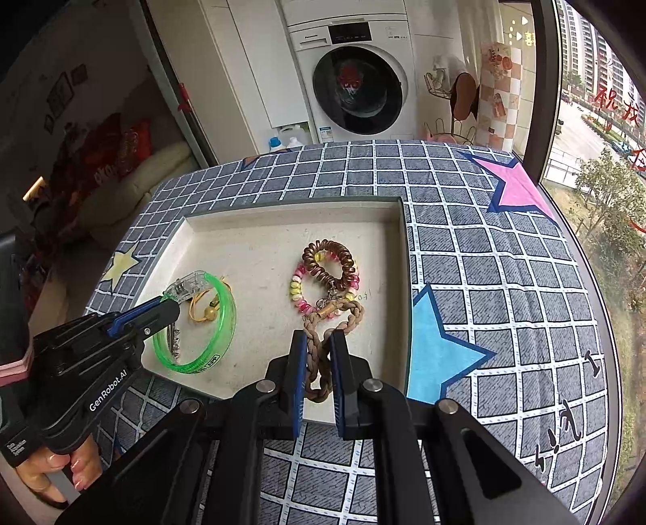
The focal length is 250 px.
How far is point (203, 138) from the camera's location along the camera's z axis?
100.1cm

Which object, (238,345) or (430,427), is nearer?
(430,427)

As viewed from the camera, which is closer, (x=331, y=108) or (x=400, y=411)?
(x=400, y=411)

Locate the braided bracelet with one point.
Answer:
(351, 313)

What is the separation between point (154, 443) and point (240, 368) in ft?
0.51

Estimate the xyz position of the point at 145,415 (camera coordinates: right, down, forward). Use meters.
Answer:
(-0.176, 0.145, 0.182)

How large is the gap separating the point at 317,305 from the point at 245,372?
8.5 cm

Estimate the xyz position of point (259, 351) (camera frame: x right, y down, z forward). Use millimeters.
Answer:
(-48, 65, 202)

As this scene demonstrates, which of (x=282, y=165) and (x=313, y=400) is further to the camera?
(x=282, y=165)

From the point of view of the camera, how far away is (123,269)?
0.34m

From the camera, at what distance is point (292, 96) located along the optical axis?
111.2 cm

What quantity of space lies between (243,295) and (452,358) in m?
0.20

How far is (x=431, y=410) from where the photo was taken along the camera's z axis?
6.4cm

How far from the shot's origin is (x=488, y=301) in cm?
18.2

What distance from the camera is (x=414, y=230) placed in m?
0.25

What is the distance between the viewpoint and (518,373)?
0.14 metres

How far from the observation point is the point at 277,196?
338 mm
